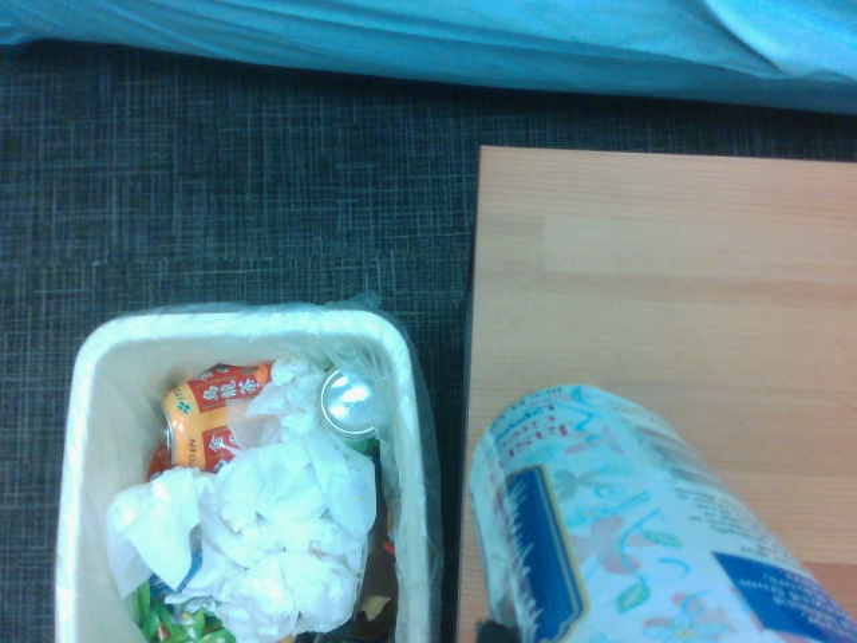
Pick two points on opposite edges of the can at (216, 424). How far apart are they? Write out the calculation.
Physical span ~ 8.9 cm
Opposite edges: (215, 365), (218, 468)
Span in pixels = sqrt((218 - 215)**2 + (468 - 365)**2) = 103 px
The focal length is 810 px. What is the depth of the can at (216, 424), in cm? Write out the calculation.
Depth = focal length * physical span / span in pixels = 810 * 8.9 / 103 = 70.0 cm
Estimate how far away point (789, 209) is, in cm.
44.6
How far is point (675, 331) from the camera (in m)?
0.436
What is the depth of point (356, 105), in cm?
92.5
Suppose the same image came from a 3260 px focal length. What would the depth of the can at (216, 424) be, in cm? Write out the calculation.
Depth = focal length * physical span / span in pixels = 3260 * 8.9 / 103 = 281.7 cm
